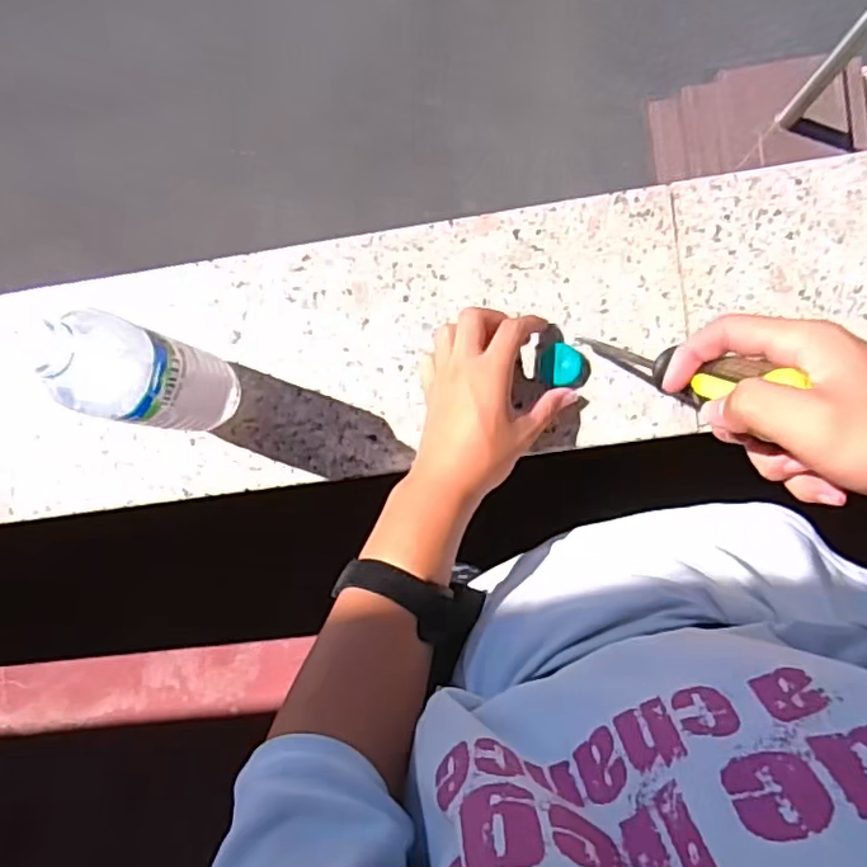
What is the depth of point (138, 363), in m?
0.46
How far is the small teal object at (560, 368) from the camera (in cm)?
54.5
